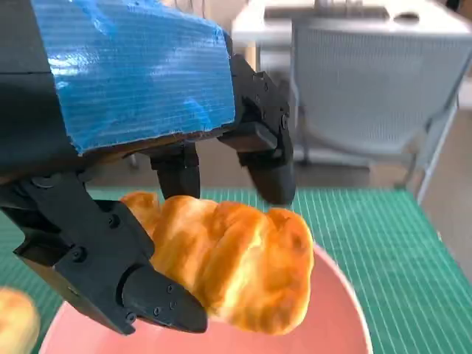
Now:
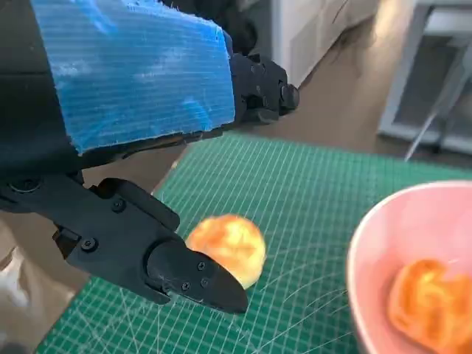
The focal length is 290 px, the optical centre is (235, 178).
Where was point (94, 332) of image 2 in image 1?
out of view
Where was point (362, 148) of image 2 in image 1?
[244, 172]
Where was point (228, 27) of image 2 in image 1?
hidden
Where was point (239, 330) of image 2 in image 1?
out of view
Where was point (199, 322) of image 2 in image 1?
out of view
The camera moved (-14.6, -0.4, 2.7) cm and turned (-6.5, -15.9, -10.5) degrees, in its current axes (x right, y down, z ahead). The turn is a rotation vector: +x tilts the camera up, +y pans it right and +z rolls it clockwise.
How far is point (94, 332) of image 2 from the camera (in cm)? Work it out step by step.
In image 1: out of view, so can't triangulate
Depth by eye: about 25.8 cm
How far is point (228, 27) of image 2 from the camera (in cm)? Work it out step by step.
In image 1: hidden, so can't triangulate
Depth by eye: about 103.1 cm
